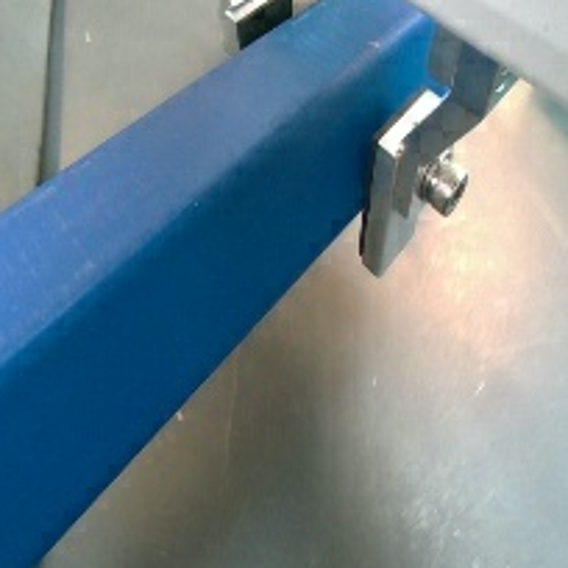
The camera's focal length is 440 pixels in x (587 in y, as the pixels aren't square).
how far away is pixel <174, 505> from the camera in this shot -> 15.5 centimetres
how far away is pixel <346, 452> from the camera in this shot -> 16.3 centimetres
how far away is pixel <502, 393> from the camera in this shot -> 17.4 centimetres
